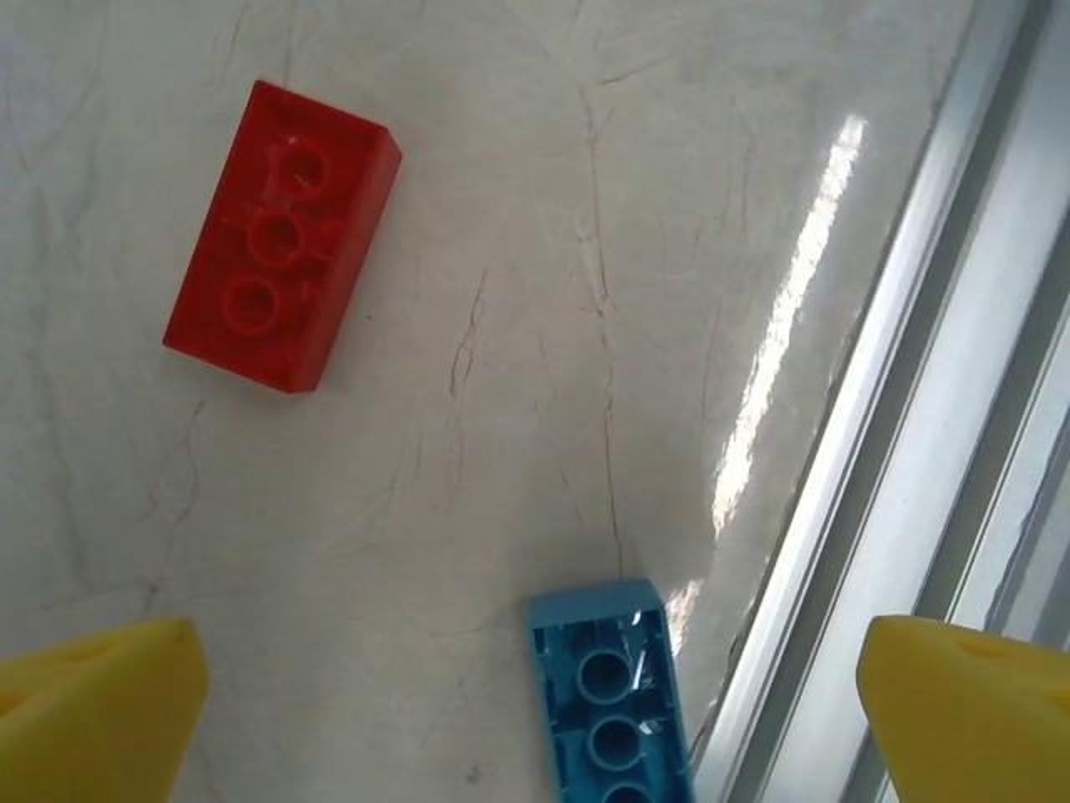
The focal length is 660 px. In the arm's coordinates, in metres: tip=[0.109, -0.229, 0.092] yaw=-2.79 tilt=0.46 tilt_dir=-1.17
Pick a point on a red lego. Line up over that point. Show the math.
Red lego: pixel (310, 168)
Going straight down, the gripper lands at: (535, 540)
Gap right in the picture: about -0.050 m
Gap up in the picture: about 0.089 m
Picture right, in the arm's axes = (cos(yaw), sin(yaw)) = (cos(-2.79), sin(-2.79)) = (-0.939, -0.344)
Picture up, in the arm's axes = (-sin(yaw), cos(yaw)) = (0.344, -0.939)
Move = gap right * picture right + gap up * picture up = -0.050 * (-0.939, -0.344) + 0.089 * (0.344, -0.939) = (0.078, -0.066) m
Goal = tip + move = (0.109, -0.229) + (0.078, -0.066) = (0.187, -0.295) m
Length of the move = sqrt(0.078^2 + (-0.066)^2) = 0.102 m
Lined up before moving (within 0.02 m)? 0.102 >= 0.02, so no
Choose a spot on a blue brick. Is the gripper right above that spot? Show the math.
Blue brick: pixel (599, 636)
Going straight down, the gripper lands at: (535, 540)
Gap right in the picture: about 0.015 m
Gap up in the picture: about -0.018 m
Picture right, in the arm's axes = (cos(yaw), sin(yaw)) = (cos(-2.79), sin(-2.79)) = (-0.939, -0.344)
Picture up, in the arm's axes = (-sin(yaw), cos(yaw)) = (0.344, -0.939)
Move = gap right * picture right + gap up * picture up = 0.015 * (-0.939, -0.344) + (-0.018) * (0.344, -0.939) = (-0.020, 0.012) m
Goal = tip + move = (0.109, -0.229) + (-0.020, 0.012) = (0.089, -0.217) m
Length of the move = sqrt((-0.020)^2 + 0.012^2) = 0.023 m
Lined up (within 0.02 m)? 0.023 >= 0.02, so no
